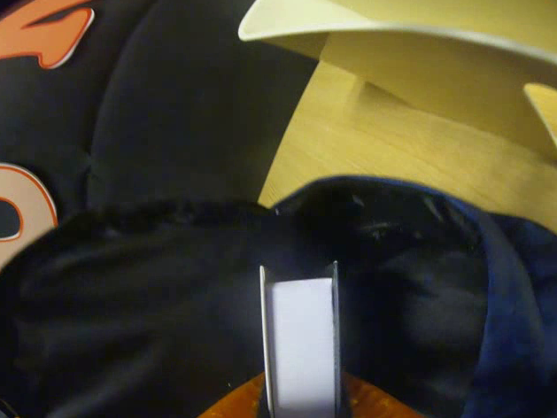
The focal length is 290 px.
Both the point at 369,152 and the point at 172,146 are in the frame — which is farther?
the point at 172,146

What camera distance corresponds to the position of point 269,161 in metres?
0.541

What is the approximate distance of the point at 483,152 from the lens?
0.177 m

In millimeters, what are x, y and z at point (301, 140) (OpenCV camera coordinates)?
(36, -128, 449)

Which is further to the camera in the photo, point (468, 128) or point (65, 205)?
point (65, 205)

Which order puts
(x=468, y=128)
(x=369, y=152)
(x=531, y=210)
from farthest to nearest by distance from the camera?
(x=369, y=152) → (x=468, y=128) → (x=531, y=210)

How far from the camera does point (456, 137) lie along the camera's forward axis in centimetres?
20.1

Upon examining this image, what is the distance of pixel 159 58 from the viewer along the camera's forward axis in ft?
1.090

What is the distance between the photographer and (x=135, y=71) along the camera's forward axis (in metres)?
0.327

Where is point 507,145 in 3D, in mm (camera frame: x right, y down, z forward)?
(167, -64, 156)

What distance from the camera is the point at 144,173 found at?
0.430 meters

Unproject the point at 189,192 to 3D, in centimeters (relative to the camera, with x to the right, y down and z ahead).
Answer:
(-16.0, -3.7, 49.3)

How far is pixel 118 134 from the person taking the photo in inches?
14.54

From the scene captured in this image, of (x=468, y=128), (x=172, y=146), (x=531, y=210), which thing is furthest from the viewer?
(x=172, y=146)

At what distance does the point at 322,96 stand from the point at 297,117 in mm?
75

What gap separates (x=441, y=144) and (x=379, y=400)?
0.227 m

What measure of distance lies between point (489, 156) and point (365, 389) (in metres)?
0.201

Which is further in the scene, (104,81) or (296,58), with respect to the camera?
(296,58)

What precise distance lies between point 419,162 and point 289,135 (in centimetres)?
30.3

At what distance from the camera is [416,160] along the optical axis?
239mm

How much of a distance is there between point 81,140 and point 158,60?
17.1 cm

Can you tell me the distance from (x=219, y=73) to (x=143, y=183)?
0.235 m

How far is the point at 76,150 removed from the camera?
34.5cm
